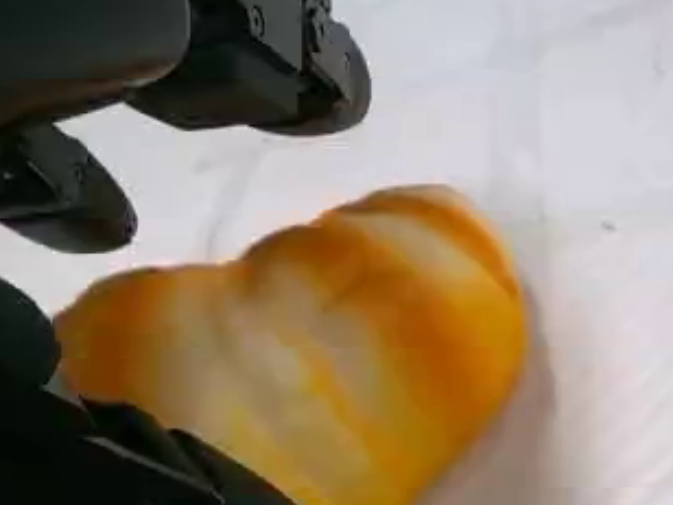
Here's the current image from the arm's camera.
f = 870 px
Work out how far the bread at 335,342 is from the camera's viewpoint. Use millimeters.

140 millimeters

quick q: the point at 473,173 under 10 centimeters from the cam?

No

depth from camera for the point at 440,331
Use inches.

5.7 inches

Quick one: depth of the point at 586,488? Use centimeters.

14.2 centimeters

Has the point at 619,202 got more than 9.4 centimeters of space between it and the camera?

Yes

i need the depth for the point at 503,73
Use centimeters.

27.0 centimeters

